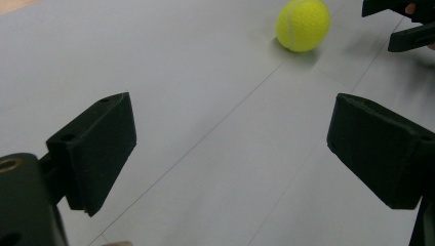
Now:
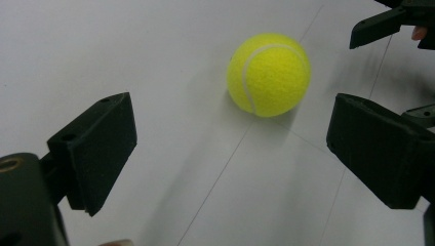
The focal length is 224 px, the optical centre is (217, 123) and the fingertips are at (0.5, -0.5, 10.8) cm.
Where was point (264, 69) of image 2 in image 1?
[302, 10]
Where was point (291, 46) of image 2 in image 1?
[319, 1]
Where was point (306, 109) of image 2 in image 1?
[328, 55]
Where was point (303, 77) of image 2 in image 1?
[325, 18]
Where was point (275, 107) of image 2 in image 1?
[306, 37]
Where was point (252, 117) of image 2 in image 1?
[288, 54]
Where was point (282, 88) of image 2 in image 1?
[311, 23]
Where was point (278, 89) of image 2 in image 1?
[309, 23]
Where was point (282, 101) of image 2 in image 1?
[311, 32]
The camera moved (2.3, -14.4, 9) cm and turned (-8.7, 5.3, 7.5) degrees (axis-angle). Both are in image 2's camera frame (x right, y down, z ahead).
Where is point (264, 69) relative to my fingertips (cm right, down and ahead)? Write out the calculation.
Match in image 1: (302, 10)
Lens distortion: small
With the camera's turn undone = (302, 10) rotated by (8.7, -5.3, -7.5) degrees = (267, -42)
Shift in y = -42 − 69 = -111 px
Pixels from centre = -42 − 123 = -165 px
Depth = (focal length × move down − pixels from centre × move ahead) / shift = (224 × (-14.4) − (-165) × 9) / (-111) = (-3225.6 − (-1485)) / (-111) = -1740.6 / (-111) = 15.7 cm
Right of the camera = (x − centre x) × depth / focal length = (264 − 217) × 15.7 / 224 = 3.3 cm
Down from the camera = (y − centre y) × depth / focal length = (69 − 123) × 15.7 / 224 = -3.8 cm
Offset = (right, down, depth) − fingertips = (3.3, -3.8, 15.7) − (0.5, -0.5, 10.8) = (2.8, -3.3, 4.9) cm
Is that point where the fingertips would close? no
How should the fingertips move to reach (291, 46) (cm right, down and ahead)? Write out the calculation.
Match in image 1: (319, 1)
Lens distortion: small
With the camera's turn undone = (319, 1) rotated by (8.7, -5.3, -7.5) degrees = (284, -54)
Shift in y = -54 − 46 = -100 px
Pixels from centre = -54 − 123 = -177 px
Depth = (focal length × move down − pixels from centre × move ahead) / shift = (224 × (-14.4) − (-177) × 9) / (-100) = (-3225.6 − (-1593)) / (-100) = -1632.6 / (-100) = 16.3 cm
Right of the camera = (x − centre x) × depth / focal length = (291 − 217) × 16.3 / 224 = 5.4 cm
Down from the camera = (y − centre y) × depth / focal length = (46 − 123) × 16.3 / 224 = -5.6 cm
Offset = (right, down, depth) − fingertips = (5.4, -5.6, 16.3) − (0.5, -0.5, 10.8) = (4.9, -5.1, 5.5) cm
Is that point where the fingertips would close? no
